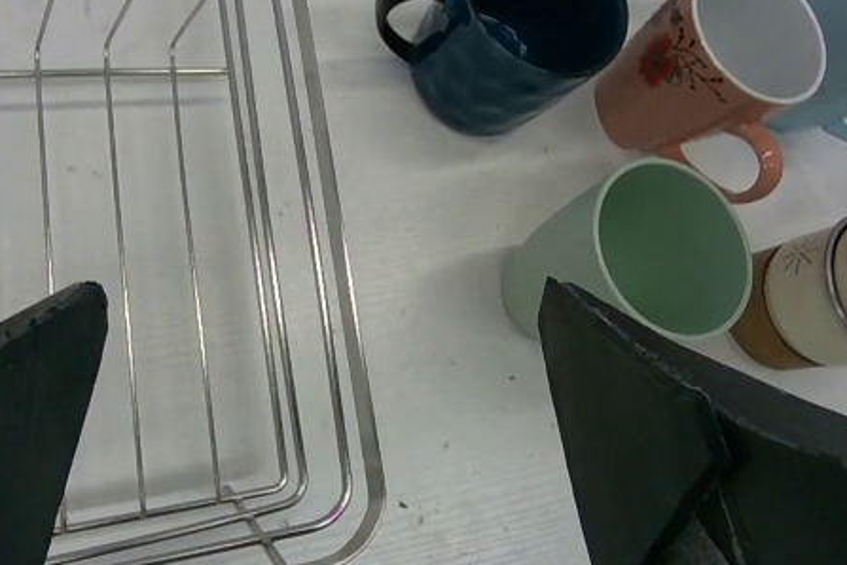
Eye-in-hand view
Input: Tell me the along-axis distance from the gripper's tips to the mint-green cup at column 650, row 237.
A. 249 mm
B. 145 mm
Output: B
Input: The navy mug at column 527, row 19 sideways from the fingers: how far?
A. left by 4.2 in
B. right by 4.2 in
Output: B
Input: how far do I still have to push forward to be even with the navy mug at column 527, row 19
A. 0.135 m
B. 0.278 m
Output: B
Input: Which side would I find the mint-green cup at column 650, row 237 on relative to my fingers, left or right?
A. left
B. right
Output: B
